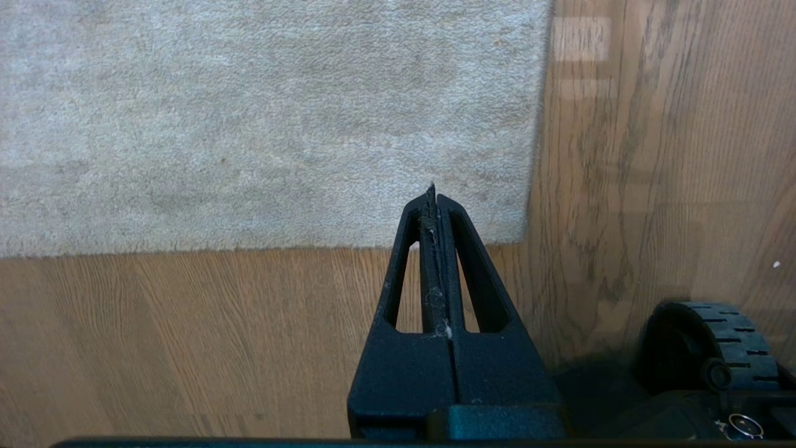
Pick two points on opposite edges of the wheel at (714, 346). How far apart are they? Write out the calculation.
Physical size: about 14.8 cm
Edge pixels: (639, 348), (768, 345)
Apparent size = sqrt((768 - 639)^2 + (348 - 345)^2) = 129 px
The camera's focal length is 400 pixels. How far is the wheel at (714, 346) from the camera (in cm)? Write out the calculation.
Distance = focal length * physical size / apparent size = 400 * 14.8 / 129 = 45.9 cm
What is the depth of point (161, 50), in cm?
40.4
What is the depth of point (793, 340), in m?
0.533
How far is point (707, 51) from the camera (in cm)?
39.7
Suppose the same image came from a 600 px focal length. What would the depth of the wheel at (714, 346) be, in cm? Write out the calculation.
Distance = focal length * physical size / apparent size = 600 * 14.8 / 129 = 68.8 cm
